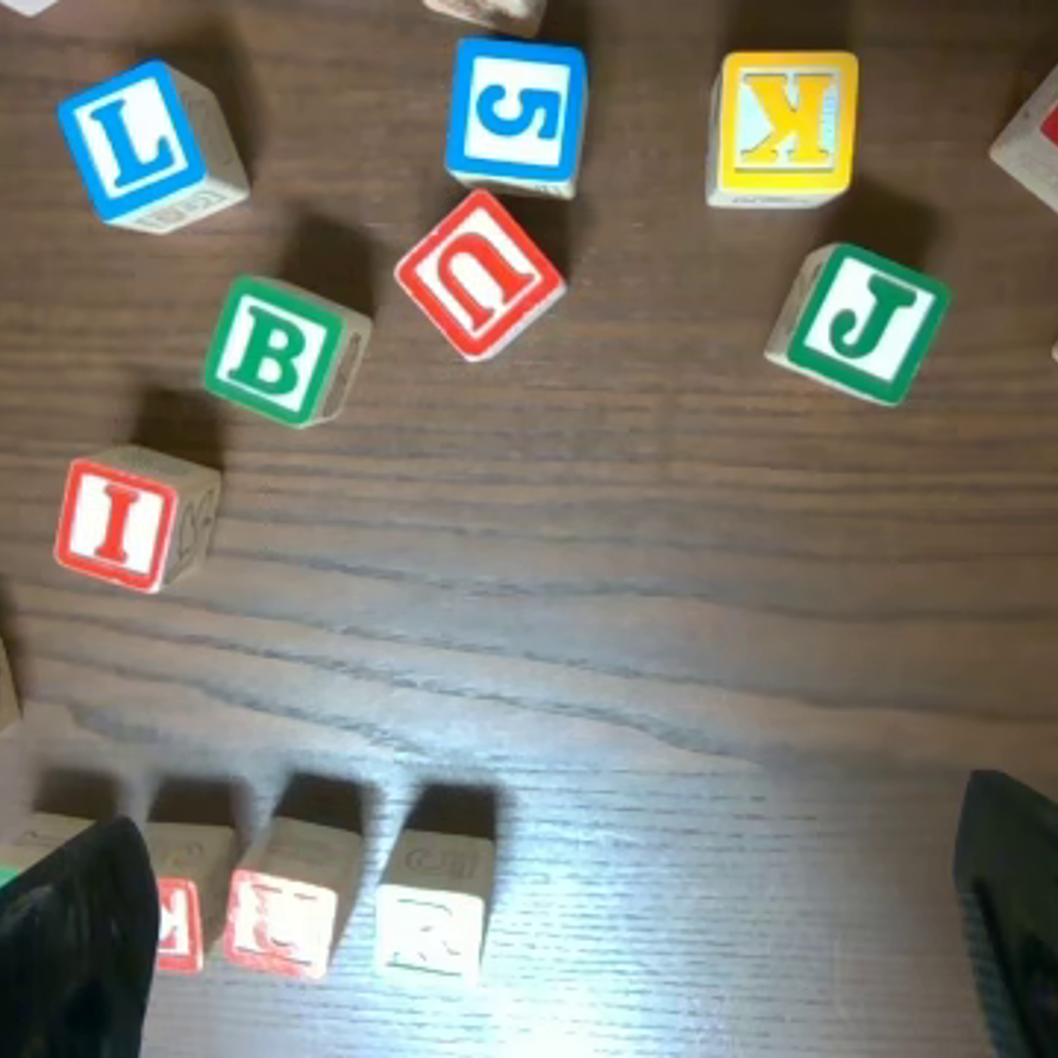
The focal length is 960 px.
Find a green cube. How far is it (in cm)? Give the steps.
Pixel: (865, 310)
Opposite edges: (792, 294), (927, 351)
Apparent size = sqrt((927 - 792)**2 + (351 - 294)**2) = 147 px
True size ~ 3.4 cm
Depth = focal length * true size / apparent size = 960 * 3.4 / 147 = 22.2 cm
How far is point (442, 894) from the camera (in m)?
0.26
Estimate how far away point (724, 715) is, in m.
0.28
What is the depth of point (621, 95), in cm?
24.5
